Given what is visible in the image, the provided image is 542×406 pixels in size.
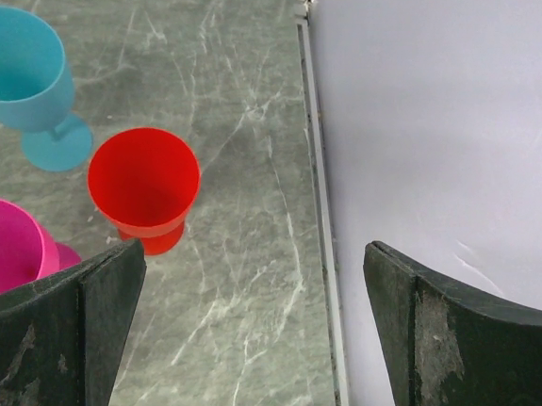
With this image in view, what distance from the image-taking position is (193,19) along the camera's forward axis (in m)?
0.53

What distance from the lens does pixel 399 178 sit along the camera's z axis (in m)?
0.41

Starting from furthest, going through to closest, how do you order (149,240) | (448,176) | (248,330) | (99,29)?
(99,29) → (248,330) → (149,240) → (448,176)

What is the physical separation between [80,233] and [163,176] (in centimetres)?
13.7

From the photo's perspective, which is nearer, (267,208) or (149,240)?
(149,240)

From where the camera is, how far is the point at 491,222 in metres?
0.30

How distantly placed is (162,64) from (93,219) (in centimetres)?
22.4

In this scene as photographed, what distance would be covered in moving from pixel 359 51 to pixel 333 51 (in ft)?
0.26

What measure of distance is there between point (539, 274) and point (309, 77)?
16.50 inches

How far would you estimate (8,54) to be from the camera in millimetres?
316

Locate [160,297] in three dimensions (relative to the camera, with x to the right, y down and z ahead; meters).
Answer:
(-0.125, 0.107, 0.419)

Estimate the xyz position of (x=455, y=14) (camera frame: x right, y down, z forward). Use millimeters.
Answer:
(168, -171, 334)

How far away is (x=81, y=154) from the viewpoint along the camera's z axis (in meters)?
0.43

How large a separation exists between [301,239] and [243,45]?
0.29 m

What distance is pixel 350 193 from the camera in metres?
0.51

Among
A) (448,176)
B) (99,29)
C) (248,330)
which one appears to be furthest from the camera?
(99,29)

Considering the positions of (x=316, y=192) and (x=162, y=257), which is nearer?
(x=162, y=257)

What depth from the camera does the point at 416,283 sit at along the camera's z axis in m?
0.10

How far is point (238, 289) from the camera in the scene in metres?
0.45

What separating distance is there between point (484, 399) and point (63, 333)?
0.303ft

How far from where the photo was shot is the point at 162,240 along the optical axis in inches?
16.41

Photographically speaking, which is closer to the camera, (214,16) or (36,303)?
(36,303)

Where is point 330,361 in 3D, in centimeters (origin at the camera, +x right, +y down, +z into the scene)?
(7.4, 19.6, 45.9)
